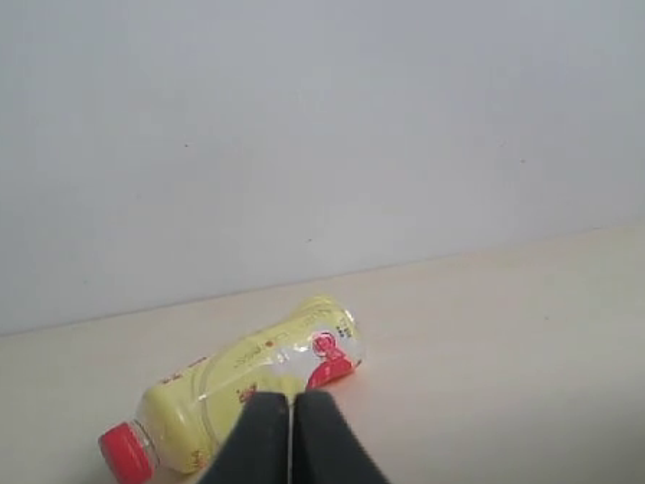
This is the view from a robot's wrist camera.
Question: How far does the spot at pixel column 56, row 208 lie from the point of view of this shot? In centimetres, please.
Answer: about 68.4 cm

Question: How far does the spot at pixel column 288, row 163 lie from the point of view of this shot? In centimetres, please.
Answer: about 65.3 cm

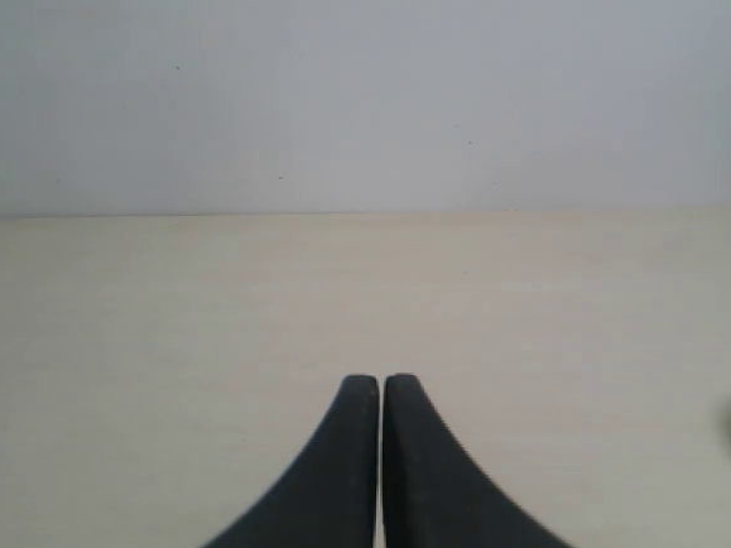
Question: How far does the table seen at column 230, row 323 lie from the point of view of this shot? In centimetres, please.
Answer: about 50.5 cm

Question: How far does the spot at pixel column 166, row 307 lie from the point of view of this shot? In centimetres, please.
Answer: about 52.8 cm

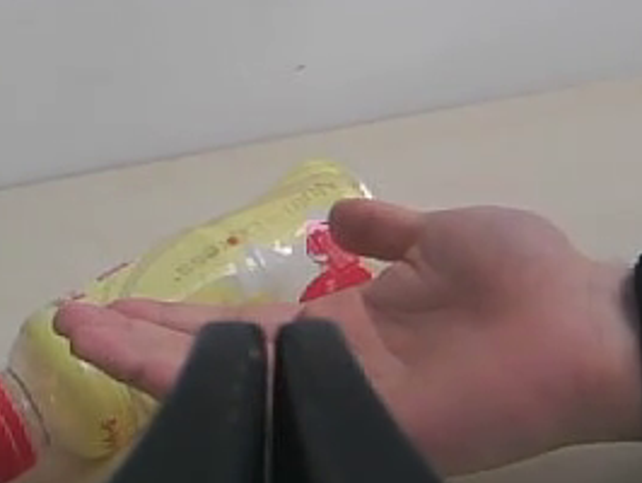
Question: How far does the spot at pixel column 459, row 276 lie from the point of view of this shot? In centimetres, please.
Answer: about 34.1 cm

Question: How far does the spot at pixel column 363, row 457 lie from the point of view of this shot? In centimetres, please.
Answer: about 9.2 cm

